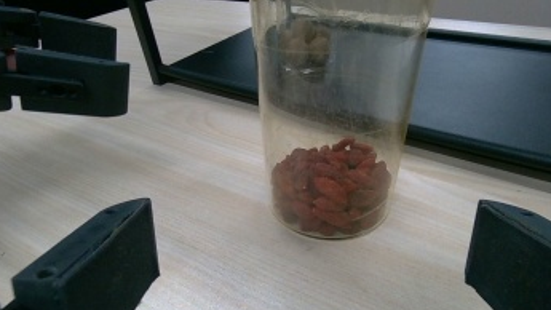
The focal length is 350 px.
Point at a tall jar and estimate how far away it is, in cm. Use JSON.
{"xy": [339, 43], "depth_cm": 11.4}
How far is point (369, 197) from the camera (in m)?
0.154
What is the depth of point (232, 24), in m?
0.465
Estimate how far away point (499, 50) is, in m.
0.314
